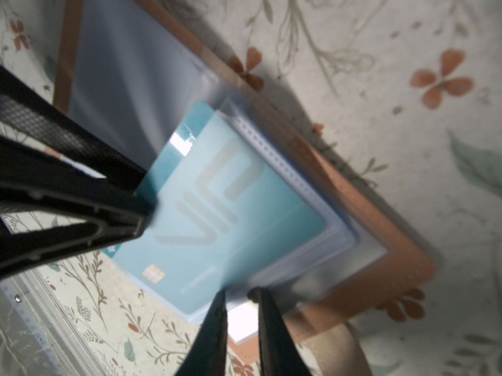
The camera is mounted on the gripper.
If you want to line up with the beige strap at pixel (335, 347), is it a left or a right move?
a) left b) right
b

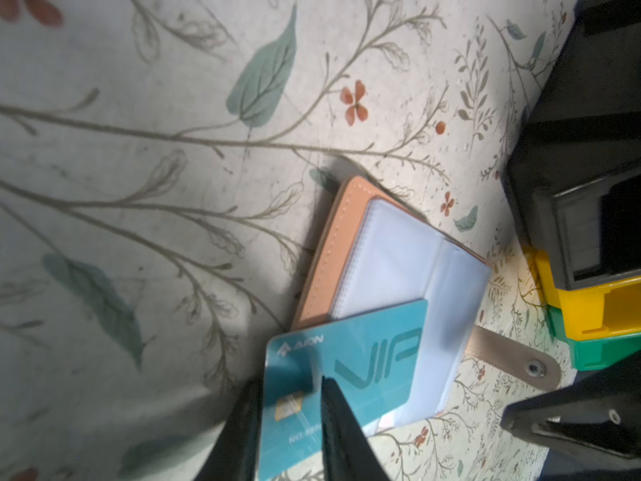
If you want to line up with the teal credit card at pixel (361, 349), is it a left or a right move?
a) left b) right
b

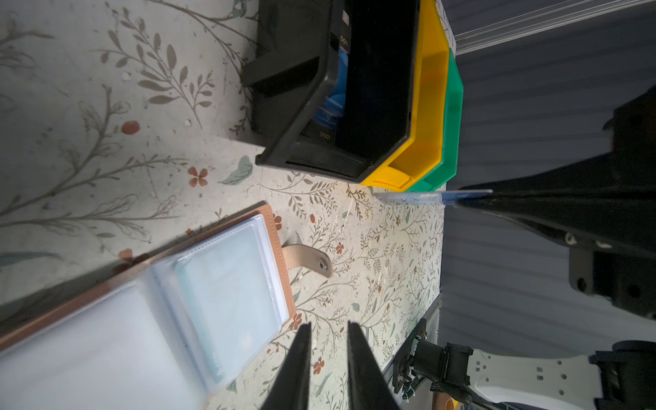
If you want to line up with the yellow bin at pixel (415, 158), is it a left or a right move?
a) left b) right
b

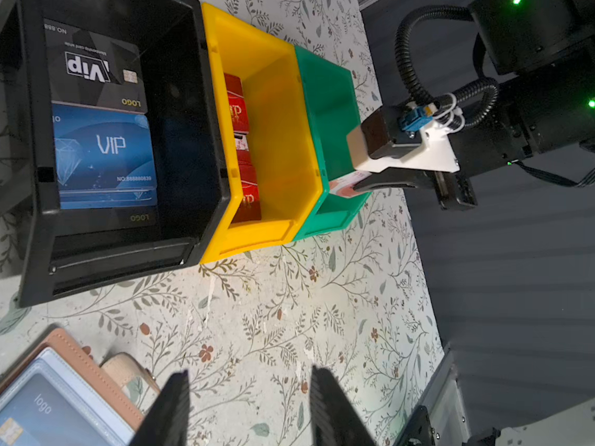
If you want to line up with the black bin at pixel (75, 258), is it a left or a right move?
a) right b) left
b

